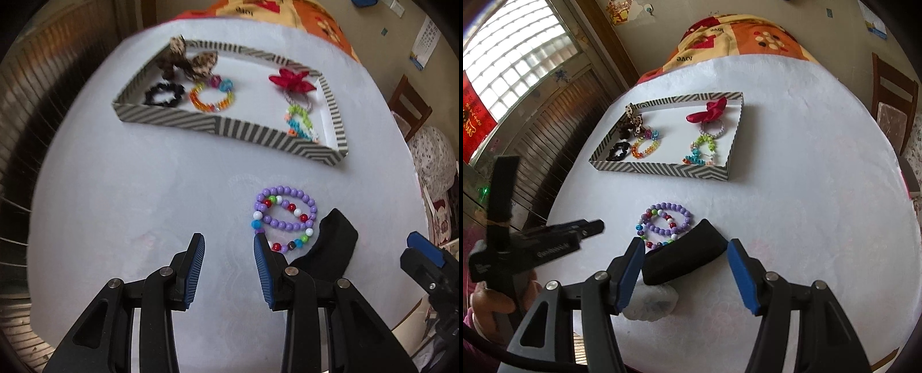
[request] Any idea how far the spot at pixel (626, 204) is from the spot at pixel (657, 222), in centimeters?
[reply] 8 cm
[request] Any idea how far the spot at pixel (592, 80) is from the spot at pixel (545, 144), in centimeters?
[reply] 37 cm
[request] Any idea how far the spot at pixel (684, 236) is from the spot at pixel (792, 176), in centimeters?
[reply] 19 cm
